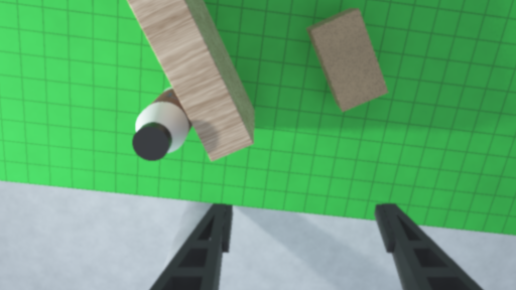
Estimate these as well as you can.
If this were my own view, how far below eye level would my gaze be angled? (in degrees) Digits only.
70
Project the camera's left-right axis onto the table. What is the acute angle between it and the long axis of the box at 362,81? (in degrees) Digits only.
66
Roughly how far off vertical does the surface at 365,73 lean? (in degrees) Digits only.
90
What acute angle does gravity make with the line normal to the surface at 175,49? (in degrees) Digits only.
0
